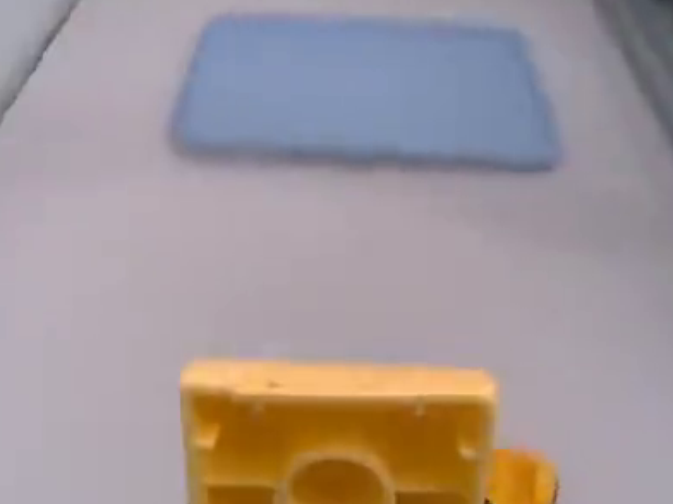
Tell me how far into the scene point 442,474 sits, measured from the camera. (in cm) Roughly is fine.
In camera coordinates, point 442,474 has a depth of 7 centimetres.
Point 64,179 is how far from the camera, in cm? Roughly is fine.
The distance from the camera to point 64,179 is 59 centimetres.
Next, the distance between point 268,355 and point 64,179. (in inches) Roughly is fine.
The straight-line distance between point 268,355 and point 64,179 is 10 inches.
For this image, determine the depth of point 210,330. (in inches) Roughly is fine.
The depth of point 210,330 is 19 inches.
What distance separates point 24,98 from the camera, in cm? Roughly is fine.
Along the camera's viewing axis, point 24,98 is 67 centimetres out.
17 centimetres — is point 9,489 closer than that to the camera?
no
